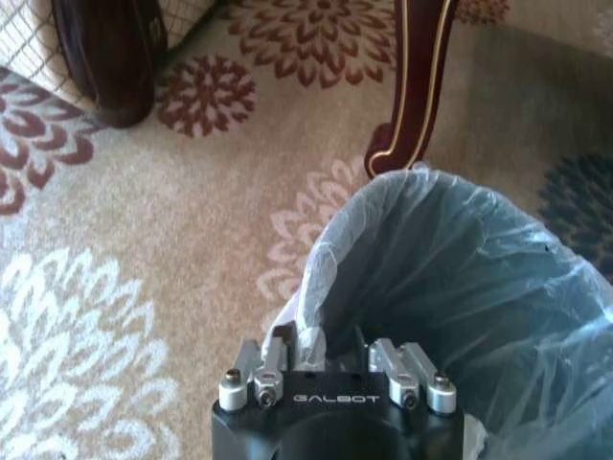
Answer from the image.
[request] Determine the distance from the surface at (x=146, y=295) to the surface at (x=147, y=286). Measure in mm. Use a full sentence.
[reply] The surface at (x=146, y=295) and the surface at (x=147, y=286) sit about 13 mm from each other.
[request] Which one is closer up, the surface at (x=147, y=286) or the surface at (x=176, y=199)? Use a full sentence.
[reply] Of the surface at (x=147, y=286) and the surface at (x=176, y=199), the camera is closer to the surface at (x=147, y=286).
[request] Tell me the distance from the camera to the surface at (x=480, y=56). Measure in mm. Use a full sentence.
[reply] The surface at (x=480, y=56) appears at a camera distance of 958 mm.
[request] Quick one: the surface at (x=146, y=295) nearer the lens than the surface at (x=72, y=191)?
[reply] yes
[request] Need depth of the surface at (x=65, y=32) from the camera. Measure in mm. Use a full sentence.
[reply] The camera is separated from the surface at (x=65, y=32) by 530 mm.
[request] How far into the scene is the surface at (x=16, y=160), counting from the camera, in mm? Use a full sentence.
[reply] The camera sees the surface at (x=16, y=160) at a depth of 590 mm.
